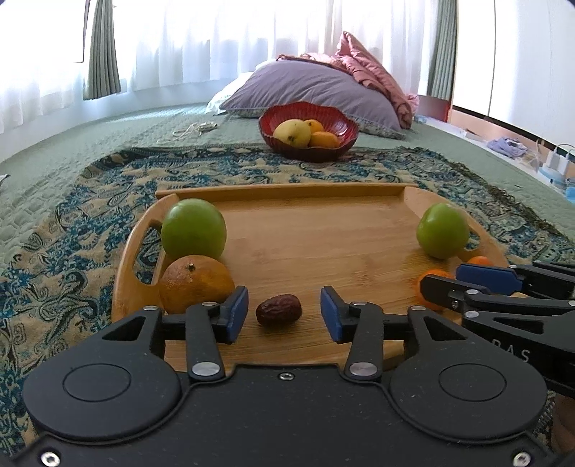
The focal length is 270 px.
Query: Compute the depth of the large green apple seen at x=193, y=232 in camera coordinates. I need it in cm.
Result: 20.1 cm
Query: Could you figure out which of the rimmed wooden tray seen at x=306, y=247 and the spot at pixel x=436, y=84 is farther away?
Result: the spot at pixel x=436, y=84
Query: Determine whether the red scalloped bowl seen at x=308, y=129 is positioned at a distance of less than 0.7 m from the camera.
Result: yes
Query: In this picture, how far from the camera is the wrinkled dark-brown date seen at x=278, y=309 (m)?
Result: 0.175 m
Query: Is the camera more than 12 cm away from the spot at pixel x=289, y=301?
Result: yes
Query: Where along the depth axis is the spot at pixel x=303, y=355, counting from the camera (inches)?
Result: 6.5 in
